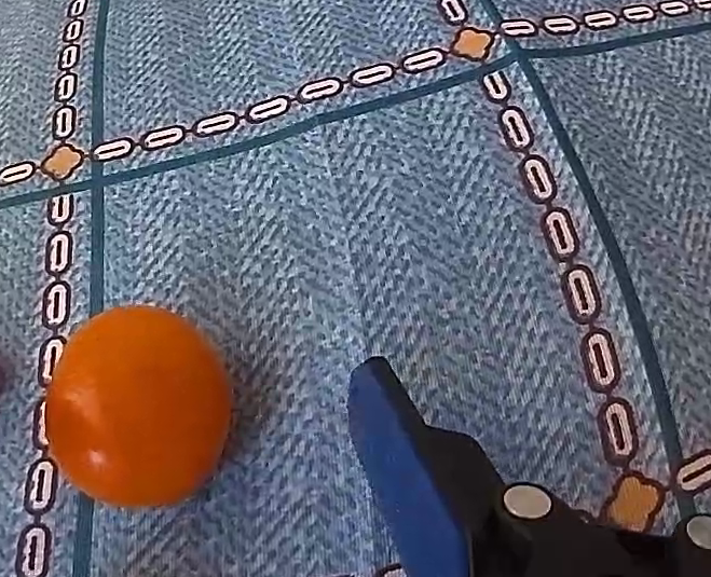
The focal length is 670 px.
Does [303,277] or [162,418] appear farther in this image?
[303,277]

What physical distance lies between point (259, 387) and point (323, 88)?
9.0 centimetres

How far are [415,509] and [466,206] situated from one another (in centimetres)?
8.9

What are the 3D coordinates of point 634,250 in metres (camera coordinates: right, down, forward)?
(0.069, -0.007, 0.152)

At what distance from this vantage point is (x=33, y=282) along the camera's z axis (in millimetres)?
163

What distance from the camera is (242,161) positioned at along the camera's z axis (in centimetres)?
17.8

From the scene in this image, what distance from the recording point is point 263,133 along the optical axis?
7.15 inches

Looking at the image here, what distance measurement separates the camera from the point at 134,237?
0.168 metres

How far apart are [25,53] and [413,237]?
15.8 centimetres

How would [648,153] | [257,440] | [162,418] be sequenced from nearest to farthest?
[162,418], [257,440], [648,153]

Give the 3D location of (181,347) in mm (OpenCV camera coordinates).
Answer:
(-33, 12, 124)

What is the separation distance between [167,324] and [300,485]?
4.3 centimetres

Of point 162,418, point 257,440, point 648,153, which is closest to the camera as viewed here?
point 162,418

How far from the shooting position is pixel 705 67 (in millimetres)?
180

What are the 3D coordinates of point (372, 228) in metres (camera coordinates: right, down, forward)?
(0.004, -0.014, 0.162)

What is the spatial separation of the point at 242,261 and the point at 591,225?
0.087m

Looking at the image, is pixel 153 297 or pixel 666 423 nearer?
pixel 666 423

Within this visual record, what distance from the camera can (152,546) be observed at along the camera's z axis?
0.423 ft

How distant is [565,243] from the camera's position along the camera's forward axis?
156 mm

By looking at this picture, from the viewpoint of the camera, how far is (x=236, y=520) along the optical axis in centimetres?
13.1

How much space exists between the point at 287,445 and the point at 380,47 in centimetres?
11.9

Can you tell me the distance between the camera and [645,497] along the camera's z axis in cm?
12.6

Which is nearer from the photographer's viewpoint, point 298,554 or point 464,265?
point 298,554
